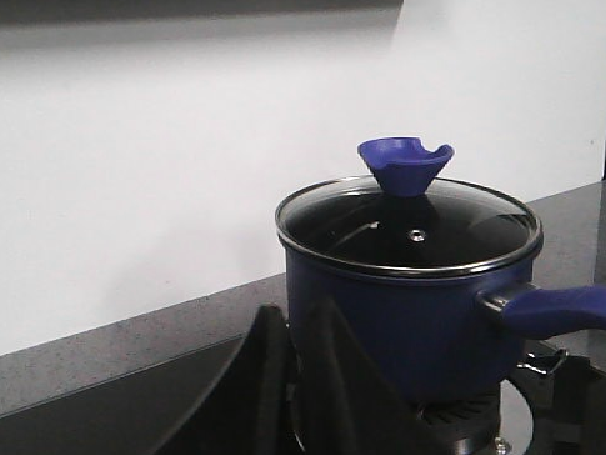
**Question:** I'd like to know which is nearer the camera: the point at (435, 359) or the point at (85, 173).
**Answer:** The point at (435, 359)

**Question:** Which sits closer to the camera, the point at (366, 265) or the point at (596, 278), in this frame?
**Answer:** The point at (366, 265)

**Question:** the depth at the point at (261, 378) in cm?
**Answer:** Around 8.7 cm

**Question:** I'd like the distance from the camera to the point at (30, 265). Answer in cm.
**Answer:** Around 53.8 cm

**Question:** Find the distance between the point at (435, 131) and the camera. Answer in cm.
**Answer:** Around 73.8 cm

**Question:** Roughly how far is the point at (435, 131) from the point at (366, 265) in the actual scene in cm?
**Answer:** Around 43.9 cm

